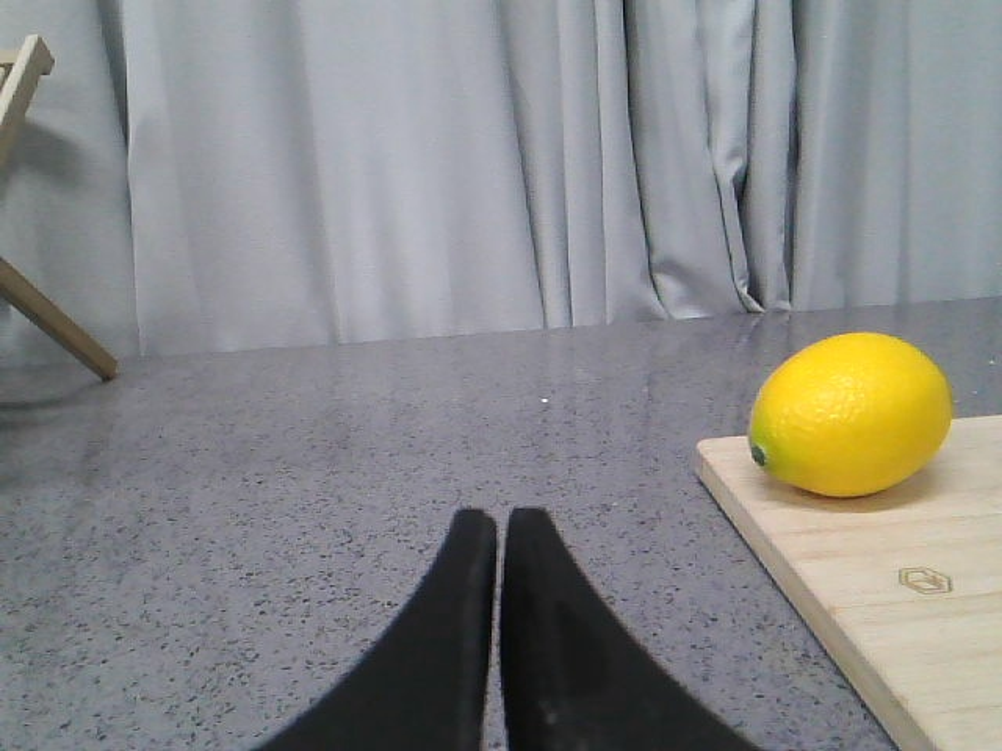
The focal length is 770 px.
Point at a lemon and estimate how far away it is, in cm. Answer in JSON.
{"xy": [849, 413], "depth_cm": 30.0}
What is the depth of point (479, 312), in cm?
72.0
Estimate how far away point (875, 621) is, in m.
0.245
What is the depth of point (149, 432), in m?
0.514
